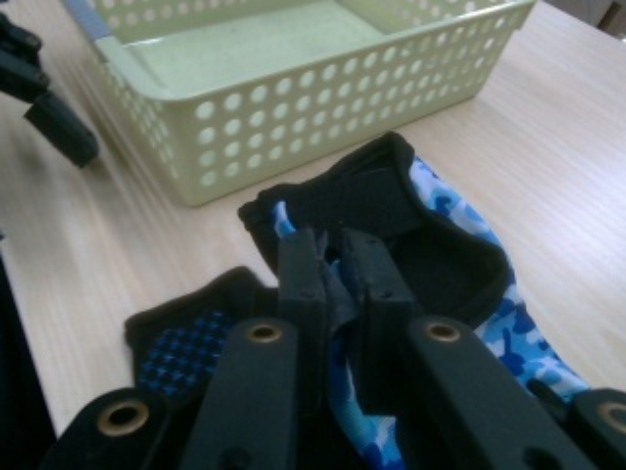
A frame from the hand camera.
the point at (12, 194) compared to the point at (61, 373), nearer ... point at (61, 373)
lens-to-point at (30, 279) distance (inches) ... 8.2
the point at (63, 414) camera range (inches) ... 6.8
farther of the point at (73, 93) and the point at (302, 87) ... point at (73, 93)
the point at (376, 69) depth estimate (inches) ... 9.9
